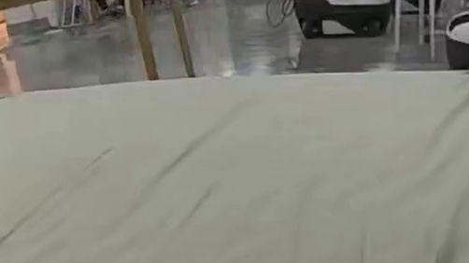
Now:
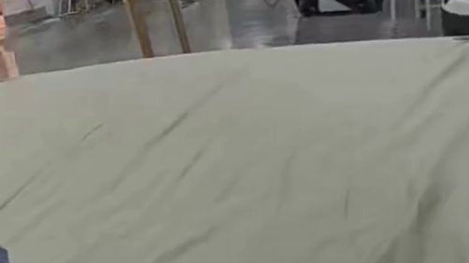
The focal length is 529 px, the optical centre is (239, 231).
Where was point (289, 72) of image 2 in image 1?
[299, 103]
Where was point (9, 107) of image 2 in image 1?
[11, 128]
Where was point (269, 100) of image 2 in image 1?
[280, 134]
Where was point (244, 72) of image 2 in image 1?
[253, 101]
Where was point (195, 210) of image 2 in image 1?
[208, 253]
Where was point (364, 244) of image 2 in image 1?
out of view
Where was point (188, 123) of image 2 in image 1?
[198, 155]
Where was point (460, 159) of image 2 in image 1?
out of view
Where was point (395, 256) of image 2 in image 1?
out of view
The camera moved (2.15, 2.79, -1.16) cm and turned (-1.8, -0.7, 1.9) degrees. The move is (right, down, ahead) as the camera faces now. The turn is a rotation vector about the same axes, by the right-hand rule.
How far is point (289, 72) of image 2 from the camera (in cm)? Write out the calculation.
Match in image 1: (299, 103)
Lens distortion: too large to triangulate
Depth ≈ 95.5 cm
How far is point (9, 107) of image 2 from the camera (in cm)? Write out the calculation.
Match in image 1: (11, 128)
Lens distortion: too large to triangulate
Depth ≈ 109.7 cm
